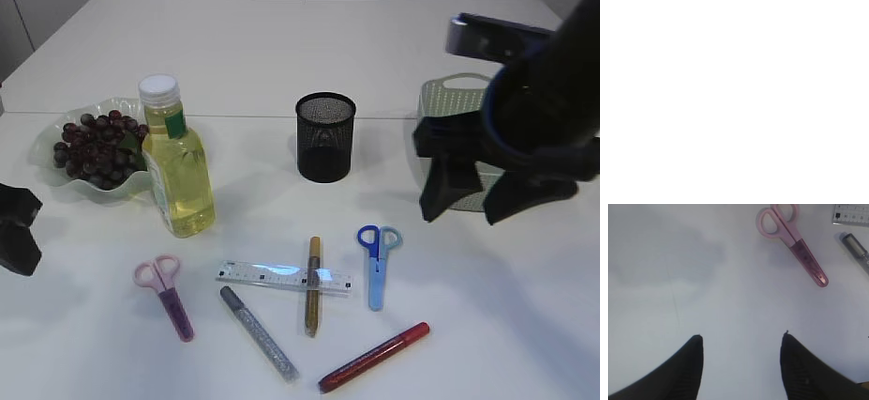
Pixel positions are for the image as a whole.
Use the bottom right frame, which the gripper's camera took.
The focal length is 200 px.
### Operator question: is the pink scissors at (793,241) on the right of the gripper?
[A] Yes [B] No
A

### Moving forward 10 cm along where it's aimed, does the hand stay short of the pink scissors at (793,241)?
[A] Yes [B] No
A

